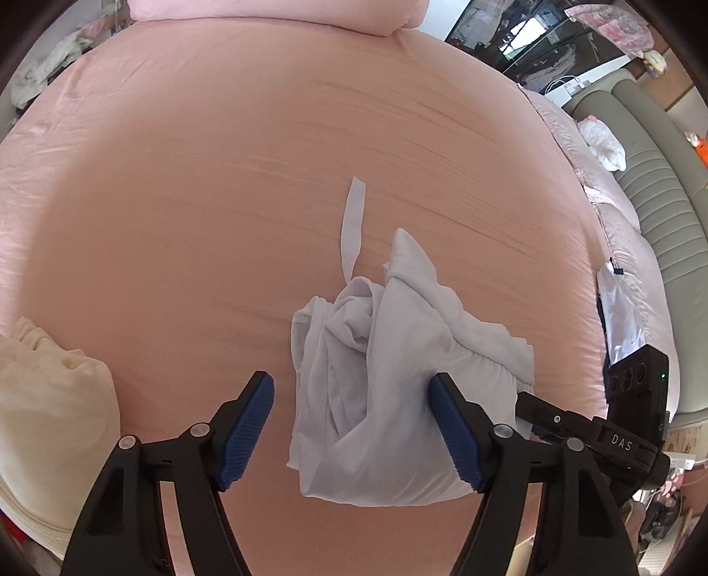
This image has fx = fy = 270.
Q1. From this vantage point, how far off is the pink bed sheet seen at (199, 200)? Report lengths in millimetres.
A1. 182mm

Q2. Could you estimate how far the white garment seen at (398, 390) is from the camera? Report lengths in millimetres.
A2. 108mm

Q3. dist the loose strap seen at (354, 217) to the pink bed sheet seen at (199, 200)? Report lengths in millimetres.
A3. 127mm

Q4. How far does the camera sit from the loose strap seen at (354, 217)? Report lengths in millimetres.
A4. 217mm

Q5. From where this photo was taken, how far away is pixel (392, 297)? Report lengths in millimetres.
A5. 124mm

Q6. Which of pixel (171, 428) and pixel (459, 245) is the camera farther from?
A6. Pixel (459, 245)

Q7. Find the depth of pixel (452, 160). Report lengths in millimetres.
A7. 291mm

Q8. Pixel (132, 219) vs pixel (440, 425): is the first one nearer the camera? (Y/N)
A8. N

